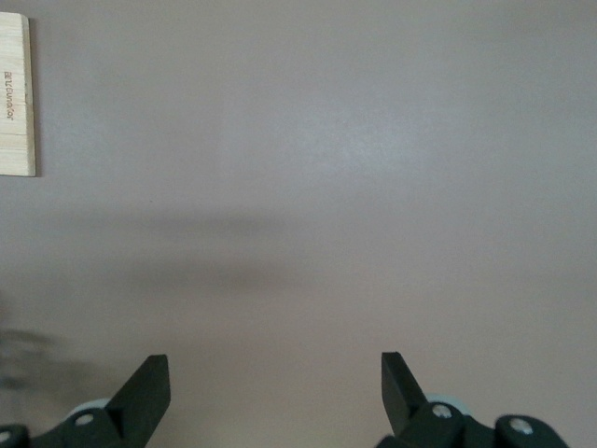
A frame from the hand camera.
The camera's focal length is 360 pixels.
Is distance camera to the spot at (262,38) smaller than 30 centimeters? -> no
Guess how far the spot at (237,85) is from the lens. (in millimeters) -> about 564 millimeters
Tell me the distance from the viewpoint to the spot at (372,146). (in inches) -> about 22.8 inches
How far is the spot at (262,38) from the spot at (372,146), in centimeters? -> about 23.9 centimeters
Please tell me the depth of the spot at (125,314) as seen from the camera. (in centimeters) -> about 61.3 centimeters
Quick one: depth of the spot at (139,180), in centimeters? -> about 58.2 centimeters
